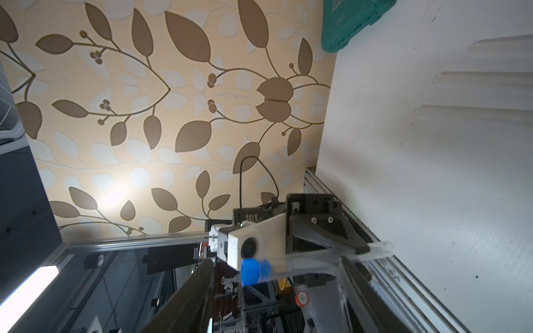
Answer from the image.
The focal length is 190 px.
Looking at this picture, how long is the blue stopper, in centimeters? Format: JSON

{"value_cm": 2}

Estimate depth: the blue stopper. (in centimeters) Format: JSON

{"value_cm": 14}

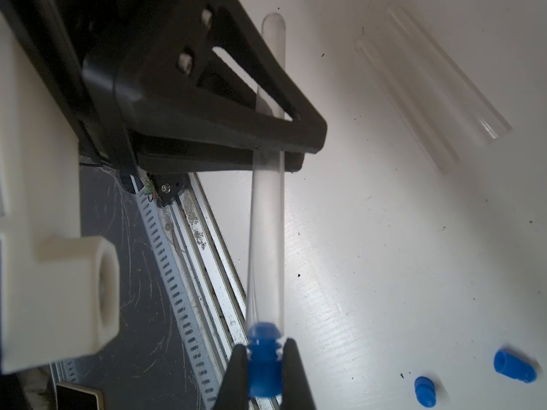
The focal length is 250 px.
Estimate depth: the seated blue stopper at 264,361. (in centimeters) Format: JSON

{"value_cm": 8}

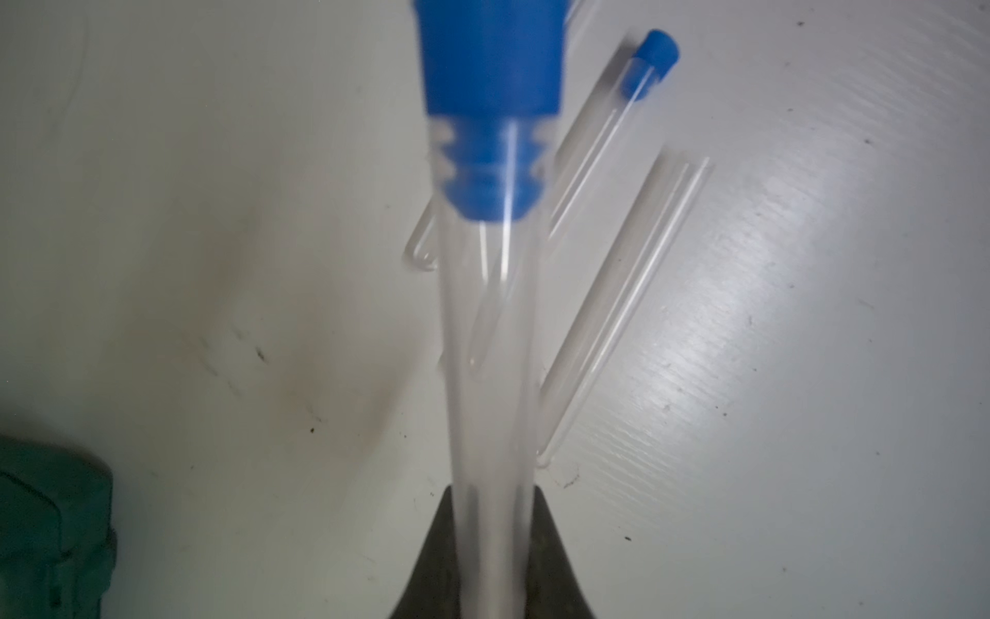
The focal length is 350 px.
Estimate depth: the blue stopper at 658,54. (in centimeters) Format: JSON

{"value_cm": 14}

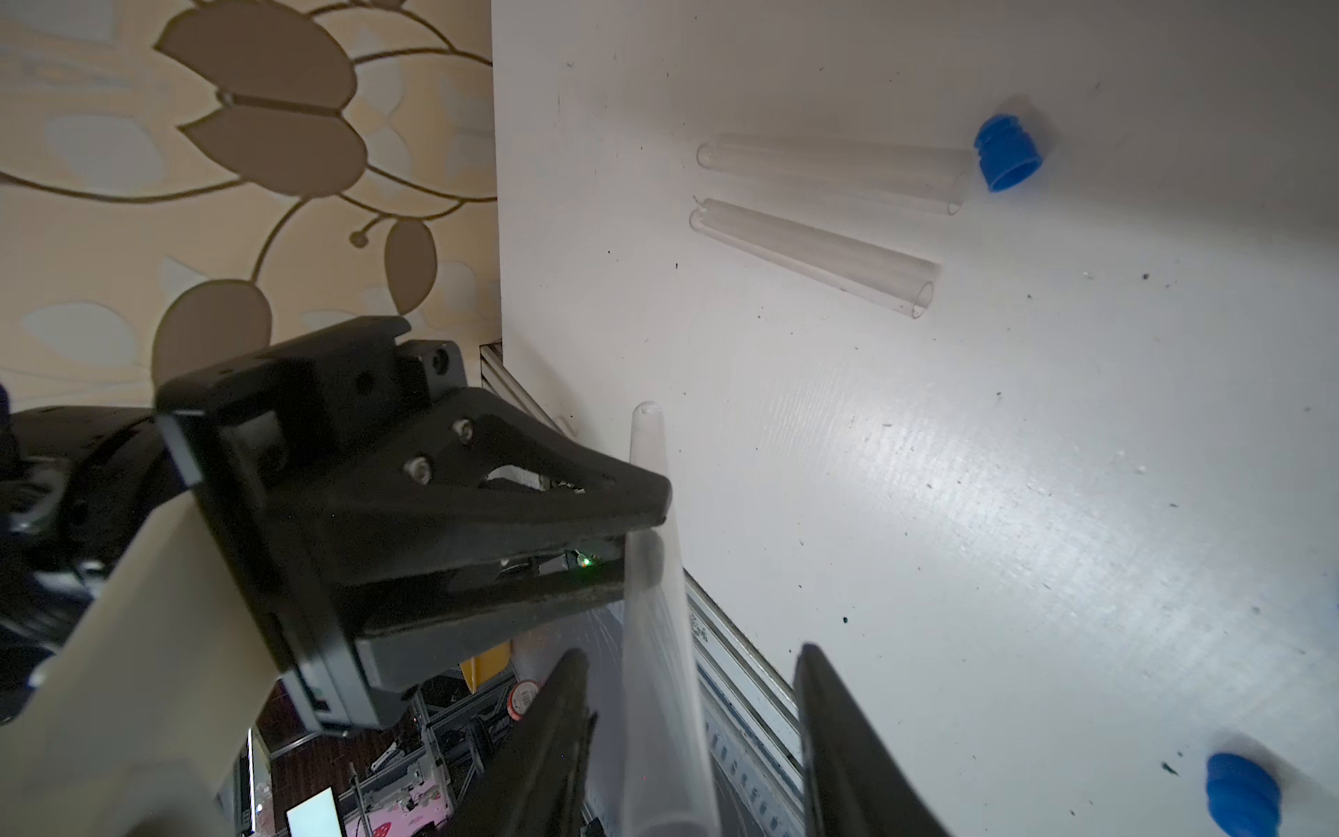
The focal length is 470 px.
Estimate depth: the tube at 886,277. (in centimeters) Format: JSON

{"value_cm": 21}

